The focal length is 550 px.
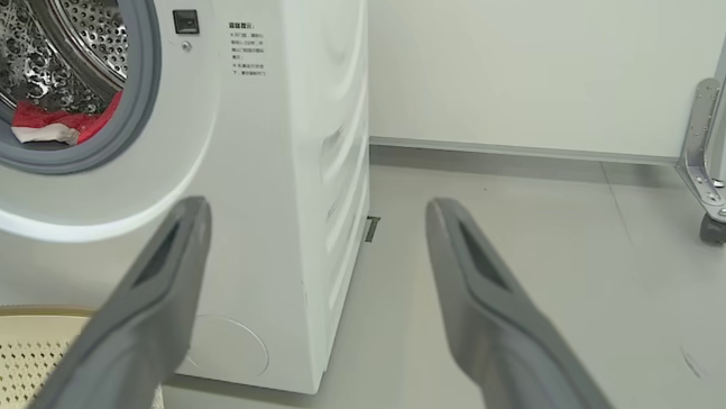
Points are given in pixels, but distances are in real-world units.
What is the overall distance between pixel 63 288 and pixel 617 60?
936mm

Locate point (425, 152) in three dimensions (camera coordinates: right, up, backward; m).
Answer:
(0.137, 0.118, -1.270)

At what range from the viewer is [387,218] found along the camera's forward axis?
1043 mm

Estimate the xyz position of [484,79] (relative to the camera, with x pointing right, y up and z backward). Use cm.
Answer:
(21.6, 22.8, -103.9)

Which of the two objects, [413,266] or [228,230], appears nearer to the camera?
[228,230]

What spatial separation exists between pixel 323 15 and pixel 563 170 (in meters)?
0.810

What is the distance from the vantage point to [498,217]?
41.33 inches

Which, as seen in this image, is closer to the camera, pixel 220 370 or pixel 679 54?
pixel 220 370

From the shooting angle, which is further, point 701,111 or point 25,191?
point 701,111

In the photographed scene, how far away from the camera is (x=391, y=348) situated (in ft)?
2.491

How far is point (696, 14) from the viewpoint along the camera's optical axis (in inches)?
37.25

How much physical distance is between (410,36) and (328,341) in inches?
23.01

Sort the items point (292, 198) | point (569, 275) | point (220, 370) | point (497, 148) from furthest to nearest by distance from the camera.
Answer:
point (497, 148) → point (569, 275) → point (220, 370) → point (292, 198)

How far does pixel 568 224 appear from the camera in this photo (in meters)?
1.035

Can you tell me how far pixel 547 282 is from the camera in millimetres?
890

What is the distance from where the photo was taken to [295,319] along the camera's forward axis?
592mm

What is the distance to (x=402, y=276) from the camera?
89.9cm

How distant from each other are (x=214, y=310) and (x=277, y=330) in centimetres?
7.3

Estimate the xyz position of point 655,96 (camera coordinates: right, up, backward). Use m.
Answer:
(0.505, 0.189, -1.024)

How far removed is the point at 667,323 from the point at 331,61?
23.37 inches

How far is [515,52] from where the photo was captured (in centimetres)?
100.7

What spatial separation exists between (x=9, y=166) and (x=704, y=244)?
1.039 metres

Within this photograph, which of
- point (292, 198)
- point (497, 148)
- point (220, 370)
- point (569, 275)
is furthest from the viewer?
point (497, 148)
